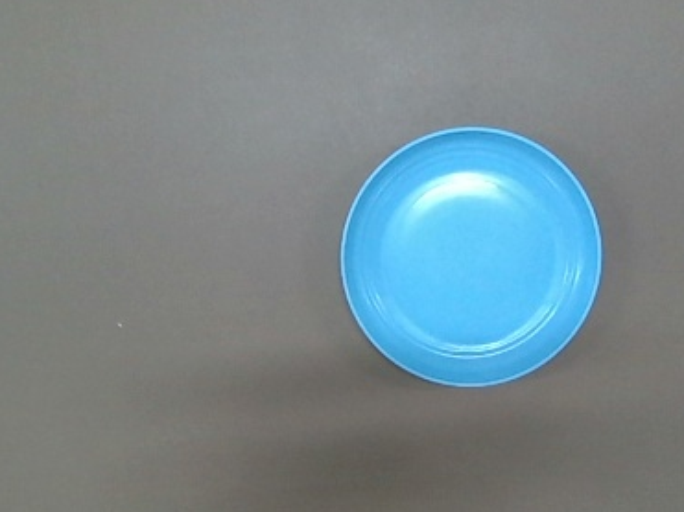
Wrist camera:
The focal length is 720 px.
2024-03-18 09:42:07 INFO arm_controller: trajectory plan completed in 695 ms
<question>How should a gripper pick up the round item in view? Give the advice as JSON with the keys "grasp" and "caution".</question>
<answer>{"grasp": "Pinch the raised rim from one side", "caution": "Keep it level and grip firmly, as the glossy surface may slip"}</answer>
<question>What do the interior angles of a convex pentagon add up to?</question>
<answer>The interior angles of a convex pentagon add up to 540 degrees.</answer>
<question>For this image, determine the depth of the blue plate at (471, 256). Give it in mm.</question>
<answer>The blue plate at (471, 256) lies at roughly 551 mm from the camera.</answer>
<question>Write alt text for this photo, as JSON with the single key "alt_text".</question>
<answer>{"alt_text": "A round, shiny blue plate seen from above on a plain grey surface."}</answer>
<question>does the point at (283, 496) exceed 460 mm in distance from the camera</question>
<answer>yes</answer>
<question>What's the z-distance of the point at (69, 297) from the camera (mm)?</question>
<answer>The range from the camera to the point at (69, 297) is 585 mm.</answer>
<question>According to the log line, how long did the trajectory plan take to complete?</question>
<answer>695 ms</answer>
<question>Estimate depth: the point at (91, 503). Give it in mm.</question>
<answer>The depth at the point at (91, 503) is 600 mm.</answer>
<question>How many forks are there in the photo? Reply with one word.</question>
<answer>Zero</answer>
